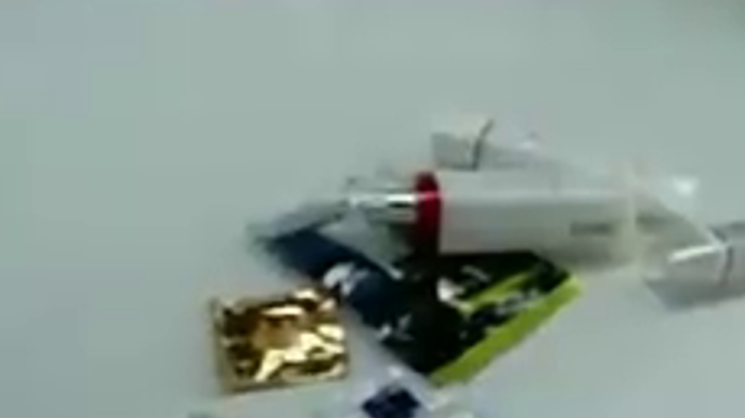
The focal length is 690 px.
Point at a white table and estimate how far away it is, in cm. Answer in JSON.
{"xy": [244, 85], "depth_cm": 57.2}
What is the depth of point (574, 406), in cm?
29.2
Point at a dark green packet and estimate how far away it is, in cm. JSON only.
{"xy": [445, 306], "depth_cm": 34.4}
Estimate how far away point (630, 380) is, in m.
0.304
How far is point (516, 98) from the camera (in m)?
0.571
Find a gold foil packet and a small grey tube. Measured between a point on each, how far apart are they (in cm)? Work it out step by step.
Gold foil packet: pixel (280, 335), depth ≈ 32.4 cm
Small grey tube: pixel (730, 251), depth ≈ 34.9 cm
Difference across the image ≈ 24.9 cm
Depth difference = 34.9 - 32.4 = 2.5 cm
Distance = √(difference across the image² + depth difference²) = √(24.9² + 2.5²) = 25.0 cm
